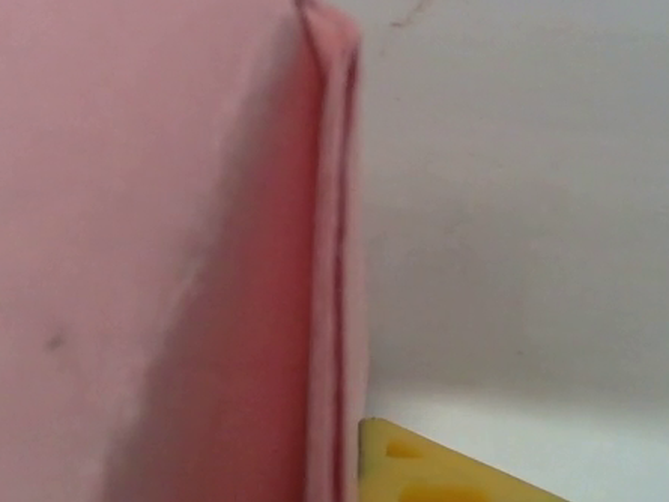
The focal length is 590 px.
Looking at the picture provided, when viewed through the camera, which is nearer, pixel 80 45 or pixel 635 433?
pixel 635 433

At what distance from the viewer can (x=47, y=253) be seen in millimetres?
132

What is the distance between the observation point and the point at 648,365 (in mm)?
122

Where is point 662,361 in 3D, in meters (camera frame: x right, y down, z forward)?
(0.067, 0.023, 0.121)

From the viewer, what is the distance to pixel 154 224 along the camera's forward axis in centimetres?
13.1

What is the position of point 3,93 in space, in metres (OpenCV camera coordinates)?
(-0.081, -0.039, 0.142)

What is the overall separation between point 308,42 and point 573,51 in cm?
5.8

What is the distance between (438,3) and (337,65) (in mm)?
26

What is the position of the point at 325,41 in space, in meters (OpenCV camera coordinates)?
(-0.002, -0.048, 0.134)

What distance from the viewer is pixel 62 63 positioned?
14.2 centimetres

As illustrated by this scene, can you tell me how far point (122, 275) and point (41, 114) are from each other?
0.046 metres

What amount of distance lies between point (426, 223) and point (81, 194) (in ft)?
0.258

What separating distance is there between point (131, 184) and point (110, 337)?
0.113ft

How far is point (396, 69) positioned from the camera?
0.131m

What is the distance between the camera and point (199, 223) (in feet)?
0.426

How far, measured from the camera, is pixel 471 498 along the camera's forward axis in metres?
0.069

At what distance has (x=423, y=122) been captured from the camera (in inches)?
5.14

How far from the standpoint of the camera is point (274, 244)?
12.9 cm

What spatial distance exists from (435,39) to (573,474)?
98 mm
